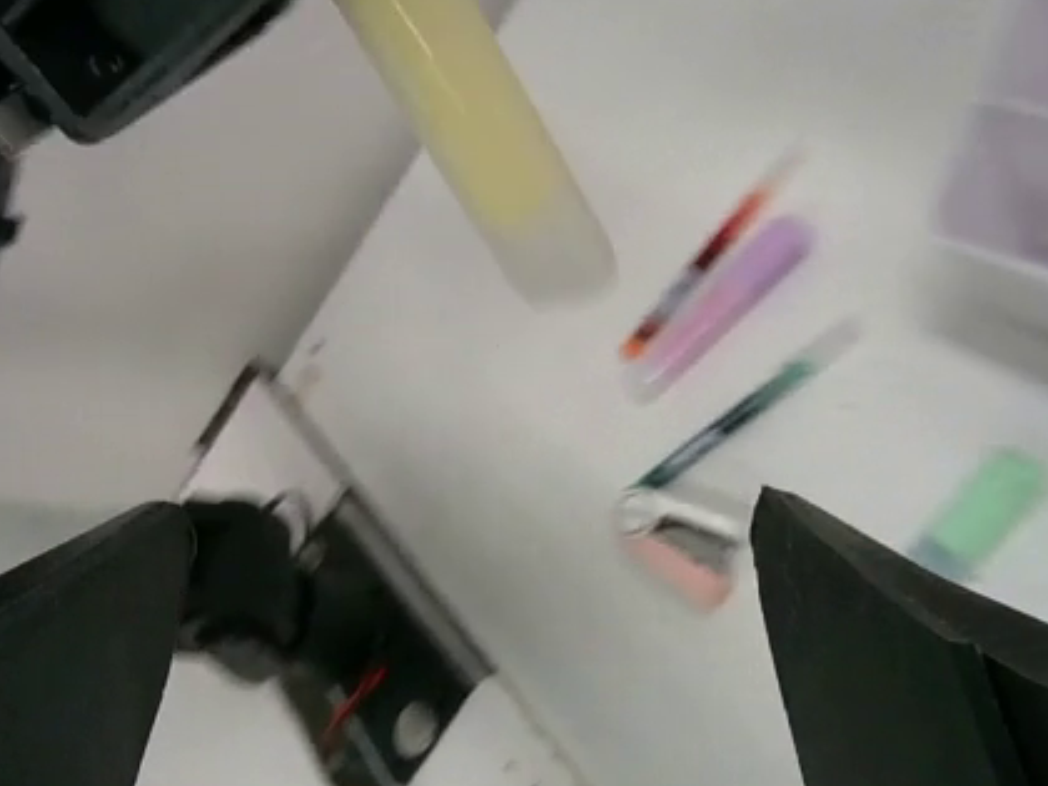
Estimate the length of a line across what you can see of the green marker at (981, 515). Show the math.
Actual size ≈ 2.3 cm
Endpoints: (958, 493), (1005, 537)
Size in the image = sqrt((1005 - 958)^2 + (537 - 493)^2) = 64 px
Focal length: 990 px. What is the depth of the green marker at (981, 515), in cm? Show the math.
Distance from the camera = focal length * actual size / size in the image = 990 * 2.3 / 64 = 35.6 cm
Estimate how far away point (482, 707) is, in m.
0.527
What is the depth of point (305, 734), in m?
0.621
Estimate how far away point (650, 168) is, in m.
0.598
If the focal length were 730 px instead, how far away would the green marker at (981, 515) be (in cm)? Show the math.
Distance from the camera = focal length * actual size / size in the image = 730 * 2.3 / 64 = 26.2 cm
